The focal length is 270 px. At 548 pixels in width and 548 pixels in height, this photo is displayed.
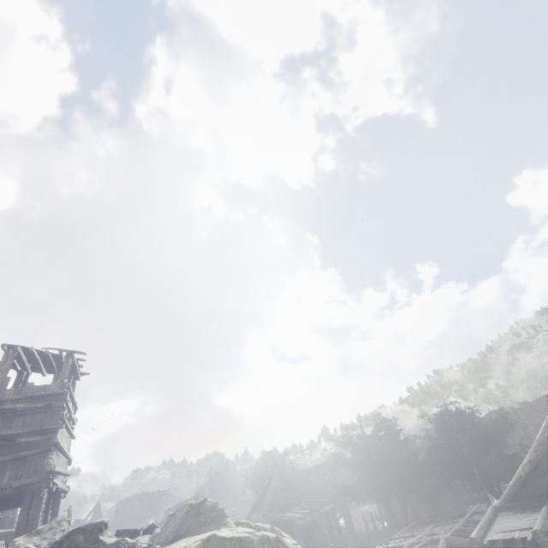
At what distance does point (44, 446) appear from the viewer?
11.4 meters

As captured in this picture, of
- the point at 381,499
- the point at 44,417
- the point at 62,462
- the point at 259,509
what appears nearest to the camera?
the point at 44,417

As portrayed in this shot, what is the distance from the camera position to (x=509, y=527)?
9.52 m

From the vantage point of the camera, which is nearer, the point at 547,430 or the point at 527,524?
the point at 527,524

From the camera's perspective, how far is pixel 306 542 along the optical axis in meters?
25.5

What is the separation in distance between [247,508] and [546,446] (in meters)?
51.7

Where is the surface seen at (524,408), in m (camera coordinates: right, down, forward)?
(50.47, 27.18, 55.22)

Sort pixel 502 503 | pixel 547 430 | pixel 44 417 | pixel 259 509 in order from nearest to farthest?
pixel 547 430 < pixel 502 503 < pixel 44 417 < pixel 259 509

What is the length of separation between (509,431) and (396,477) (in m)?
12.7

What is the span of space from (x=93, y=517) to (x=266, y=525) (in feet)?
220

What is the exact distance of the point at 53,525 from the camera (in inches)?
320

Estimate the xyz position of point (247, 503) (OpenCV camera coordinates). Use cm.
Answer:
(-542, 4605, 5509)

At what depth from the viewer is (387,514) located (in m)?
36.2

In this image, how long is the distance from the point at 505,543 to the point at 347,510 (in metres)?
32.7

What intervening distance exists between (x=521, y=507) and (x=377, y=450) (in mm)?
25281

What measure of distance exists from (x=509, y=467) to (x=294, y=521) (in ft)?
64.5

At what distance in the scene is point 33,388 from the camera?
502 inches

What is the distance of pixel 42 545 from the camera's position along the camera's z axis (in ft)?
24.0

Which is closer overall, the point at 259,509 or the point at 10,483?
the point at 10,483

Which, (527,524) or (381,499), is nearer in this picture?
(527,524)

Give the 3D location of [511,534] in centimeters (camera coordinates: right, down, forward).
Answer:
(795, 872, 916)

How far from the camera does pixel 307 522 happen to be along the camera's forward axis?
74.5ft

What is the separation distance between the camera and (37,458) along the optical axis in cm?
1116
